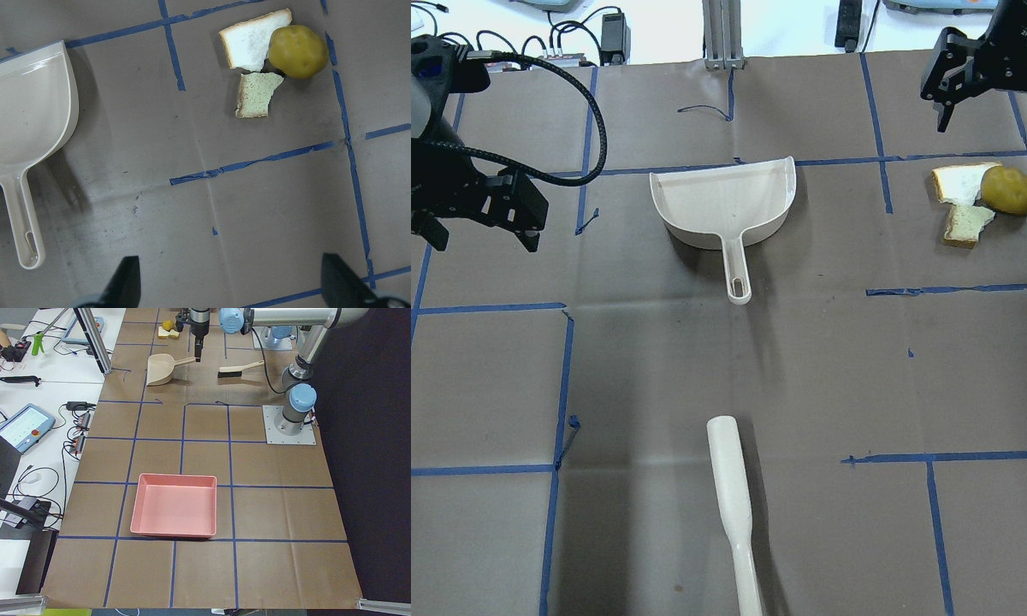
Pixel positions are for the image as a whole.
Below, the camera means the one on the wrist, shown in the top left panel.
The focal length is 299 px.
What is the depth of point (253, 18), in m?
0.442
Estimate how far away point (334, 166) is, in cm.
47.7
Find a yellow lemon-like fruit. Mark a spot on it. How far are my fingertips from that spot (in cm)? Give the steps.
Where the fingertips would meet: pixel (228, 261), depth ≈ 16.0 cm
Yellow lemon-like fruit: pixel (296, 51), depth ≈ 40.5 cm
Forward = object depth − fingertip depth = 40.5 − 16.0 = 24.5 cm
Right of the fingertips ≈ 11.0 cm
Down from the fingertips ≈ -19.7 cm
Distance = √(forward² + right² + down²) = √(24.5² + 11.0² + (-19.7)²) = 33.3 cm
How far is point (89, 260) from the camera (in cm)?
48.3
